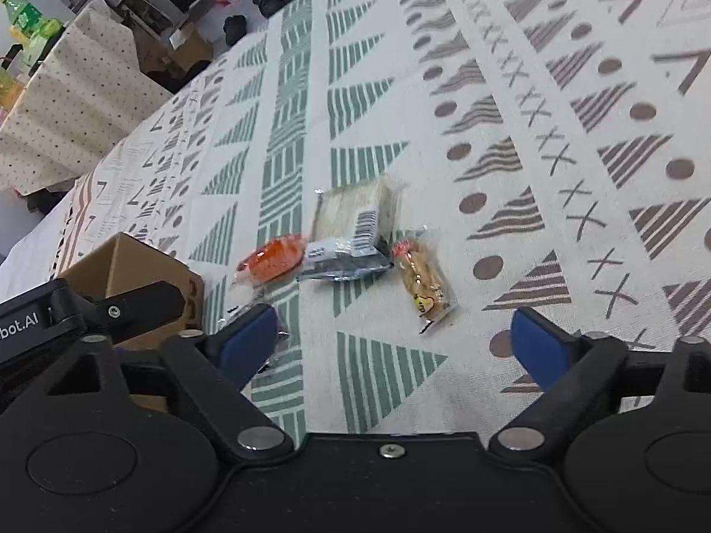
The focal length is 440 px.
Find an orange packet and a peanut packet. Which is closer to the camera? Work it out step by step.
Orange packet: at (273, 262), depth ≈ 30.6 cm
Peanut packet: at (427, 282), depth ≈ 23.6 cm
Depths: 23.6 < 30.6
Closer: peanut packet
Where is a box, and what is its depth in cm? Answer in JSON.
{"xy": [141, 263], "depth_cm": 30.6}
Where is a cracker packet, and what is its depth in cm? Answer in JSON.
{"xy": [355, 217], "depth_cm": 27.6}
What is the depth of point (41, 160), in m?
0.845
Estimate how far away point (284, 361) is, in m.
0.279
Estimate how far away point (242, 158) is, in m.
0.449
